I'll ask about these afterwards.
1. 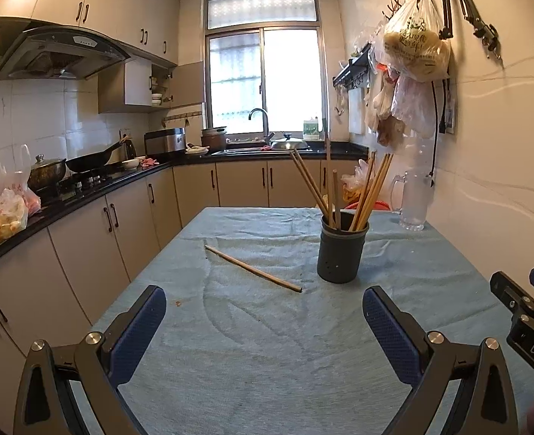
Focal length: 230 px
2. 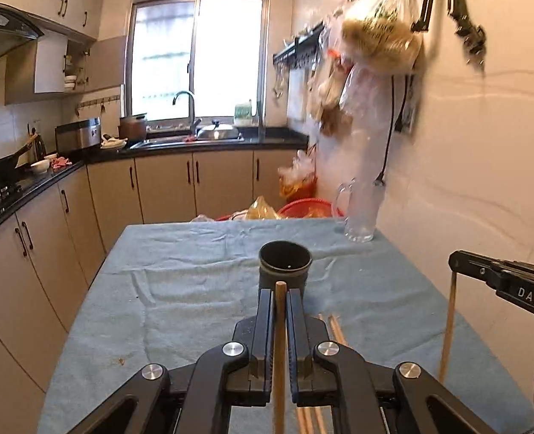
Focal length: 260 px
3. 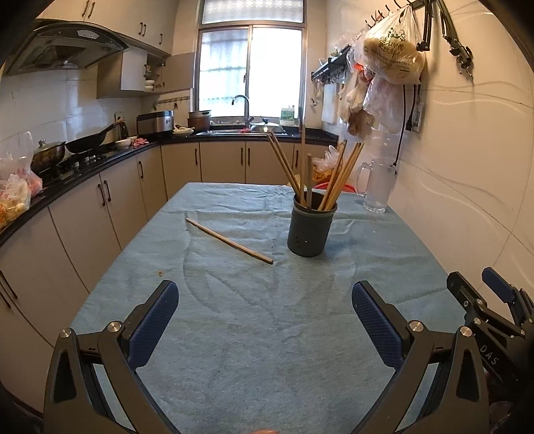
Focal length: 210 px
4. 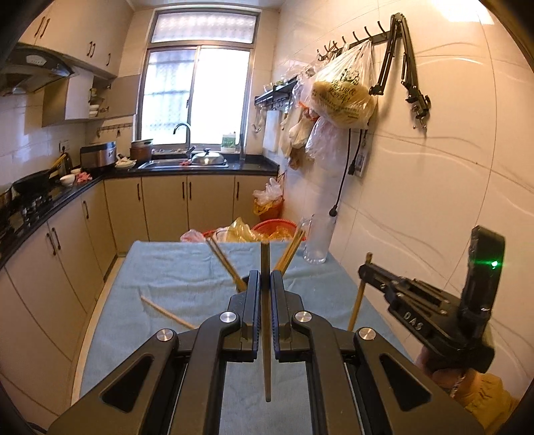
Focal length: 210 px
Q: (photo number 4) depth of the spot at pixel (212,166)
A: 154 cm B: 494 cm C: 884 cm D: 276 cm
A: A
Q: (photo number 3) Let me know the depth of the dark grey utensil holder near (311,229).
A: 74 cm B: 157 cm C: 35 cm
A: C
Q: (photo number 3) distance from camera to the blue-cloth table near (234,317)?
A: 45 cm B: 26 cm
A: B
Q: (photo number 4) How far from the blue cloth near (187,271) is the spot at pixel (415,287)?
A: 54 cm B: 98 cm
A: A
